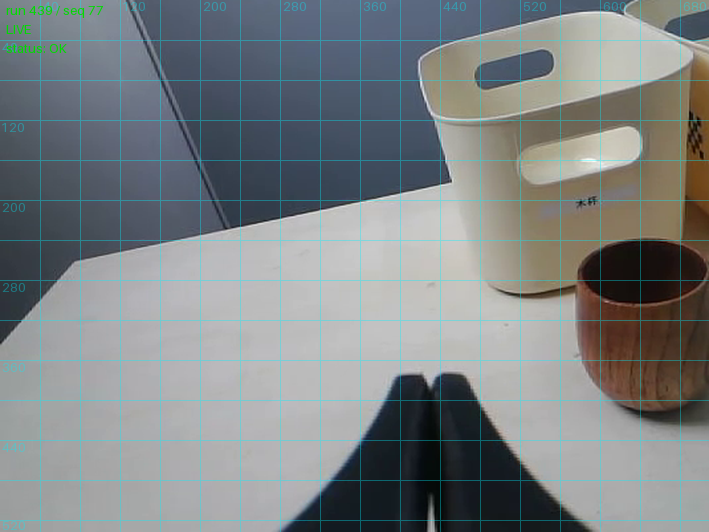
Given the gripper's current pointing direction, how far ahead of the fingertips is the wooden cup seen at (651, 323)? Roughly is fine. 20 cm
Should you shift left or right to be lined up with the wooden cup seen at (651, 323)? right
